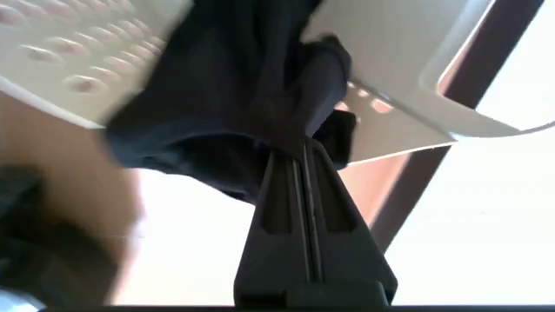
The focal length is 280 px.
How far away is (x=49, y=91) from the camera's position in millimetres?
197

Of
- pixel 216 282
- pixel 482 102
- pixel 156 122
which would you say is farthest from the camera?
pixel 216 282

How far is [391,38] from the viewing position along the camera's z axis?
11.08 inches

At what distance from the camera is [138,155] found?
208 millimetres

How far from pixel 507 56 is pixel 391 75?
1.163 feet

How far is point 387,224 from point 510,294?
0.292 m

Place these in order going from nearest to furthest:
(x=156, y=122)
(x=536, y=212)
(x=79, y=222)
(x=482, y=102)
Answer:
(x=156, y=122) → (x=536, y=212) → (x=482, y=102) → (x=79, y=222)

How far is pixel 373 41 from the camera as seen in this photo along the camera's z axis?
29.9 centimetres

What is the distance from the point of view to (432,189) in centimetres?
57.2

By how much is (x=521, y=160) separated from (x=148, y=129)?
508 millimetres

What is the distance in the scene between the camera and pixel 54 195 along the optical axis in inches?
23.20

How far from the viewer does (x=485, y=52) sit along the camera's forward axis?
50.8 cm

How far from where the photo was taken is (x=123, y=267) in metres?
0.695

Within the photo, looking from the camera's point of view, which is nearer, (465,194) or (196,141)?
(196,141)

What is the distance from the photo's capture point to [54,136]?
539mm

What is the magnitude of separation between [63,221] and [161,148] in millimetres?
595

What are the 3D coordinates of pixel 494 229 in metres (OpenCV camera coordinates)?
(0.342, 0.115, 0.438)

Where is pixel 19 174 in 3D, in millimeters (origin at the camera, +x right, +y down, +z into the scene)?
(-490, 35, 523)

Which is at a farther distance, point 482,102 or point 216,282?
point 216,282

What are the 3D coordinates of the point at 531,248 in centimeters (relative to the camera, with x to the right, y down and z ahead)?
(35.2, 12.9, 38.6)

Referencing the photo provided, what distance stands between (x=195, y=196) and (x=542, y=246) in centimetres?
59.8

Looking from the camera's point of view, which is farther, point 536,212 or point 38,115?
point 38,115

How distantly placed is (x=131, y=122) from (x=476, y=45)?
0.614 metres
